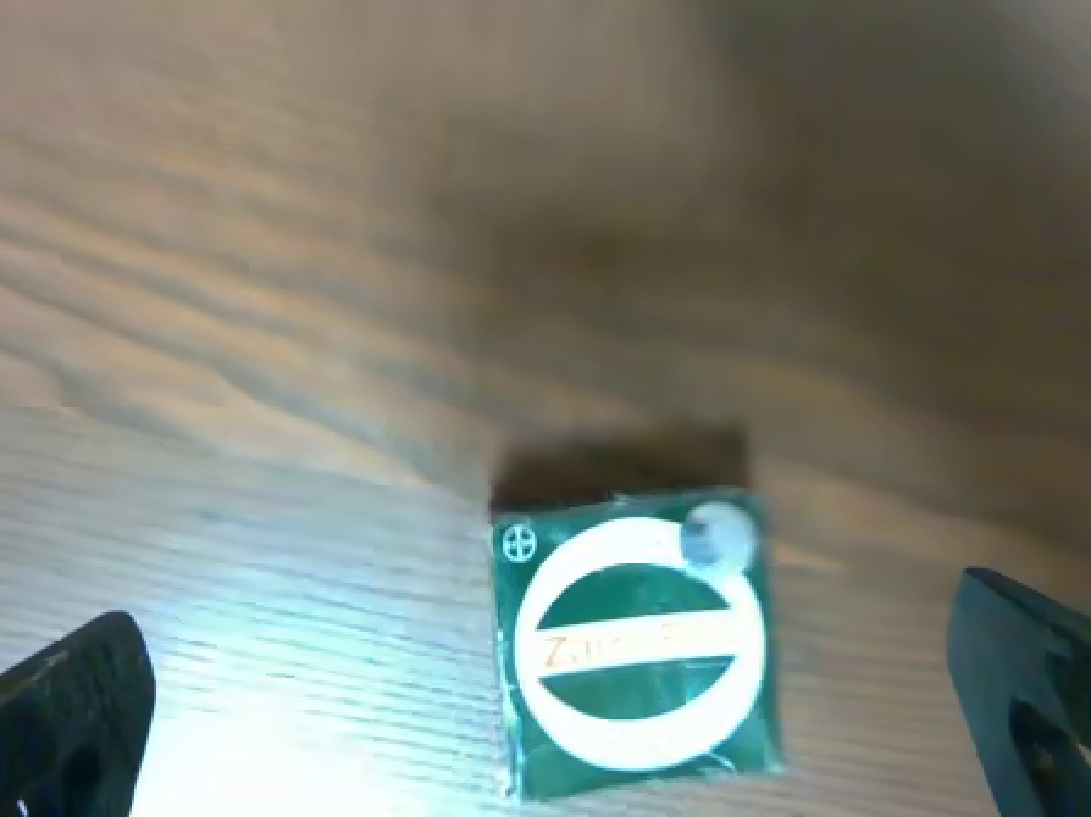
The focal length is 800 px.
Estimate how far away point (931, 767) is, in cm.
20.1
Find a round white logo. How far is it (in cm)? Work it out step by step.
Pixel: (623, 745)
Endpoints: (516, 643), (765, 643)
Size in the image = 765 - 516 = 249 px
Actual size ≈ 5.6 cm
Depth = focal length * actual size / size in the image = 800 * 5.6 / 249 = 18.0 cm
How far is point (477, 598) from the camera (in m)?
0.20
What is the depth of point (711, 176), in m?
0.21
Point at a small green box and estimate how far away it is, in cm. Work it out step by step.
Pixel: (635, 630)
Endpoints: (498, 656), (772, 630)
Size in the image = sqrt((772 - 498)^2 + (656 - 630)^2) = 275 px
Actual size ≈ 6.2 cm
Depth = focal length * actual size / size in the image = 800 * 6.2 / 275 = 18.0 cm
